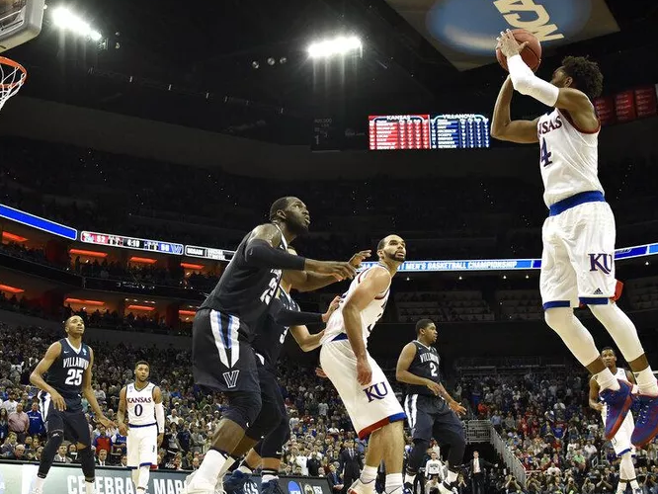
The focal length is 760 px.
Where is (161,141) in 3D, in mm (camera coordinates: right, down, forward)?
(-7930, -4982, 35634)

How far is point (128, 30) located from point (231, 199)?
9.77 metres

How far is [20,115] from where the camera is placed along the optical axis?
3225 centimetres

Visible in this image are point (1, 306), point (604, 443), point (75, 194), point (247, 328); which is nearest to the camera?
point (247, 328)

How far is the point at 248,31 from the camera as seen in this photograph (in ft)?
91.4

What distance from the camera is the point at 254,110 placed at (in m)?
36.0

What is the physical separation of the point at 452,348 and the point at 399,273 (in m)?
4.18

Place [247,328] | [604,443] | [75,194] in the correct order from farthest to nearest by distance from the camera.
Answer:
1. [75,194]
2. [604,443]
3. [247,328]

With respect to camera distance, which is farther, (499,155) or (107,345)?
(499,155)

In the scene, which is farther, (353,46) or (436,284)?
(436,284)

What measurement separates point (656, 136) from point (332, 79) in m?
14.9

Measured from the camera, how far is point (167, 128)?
35473mm

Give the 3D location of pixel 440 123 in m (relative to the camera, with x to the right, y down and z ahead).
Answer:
(4.53, -5.02, 30.86)

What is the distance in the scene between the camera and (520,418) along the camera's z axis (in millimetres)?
26408

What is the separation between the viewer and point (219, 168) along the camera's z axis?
120 ft

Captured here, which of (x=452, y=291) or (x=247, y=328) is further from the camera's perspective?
(x=452, y=291)

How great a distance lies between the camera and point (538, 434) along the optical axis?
25.2 metres

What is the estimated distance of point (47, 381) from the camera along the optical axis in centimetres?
922

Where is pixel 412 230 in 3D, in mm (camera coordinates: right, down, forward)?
(3899, -764, 35439)

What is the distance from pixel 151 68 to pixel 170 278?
9251 millimetres

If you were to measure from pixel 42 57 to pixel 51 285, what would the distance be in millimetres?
9400

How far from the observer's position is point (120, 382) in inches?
893

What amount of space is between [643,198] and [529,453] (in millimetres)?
15206
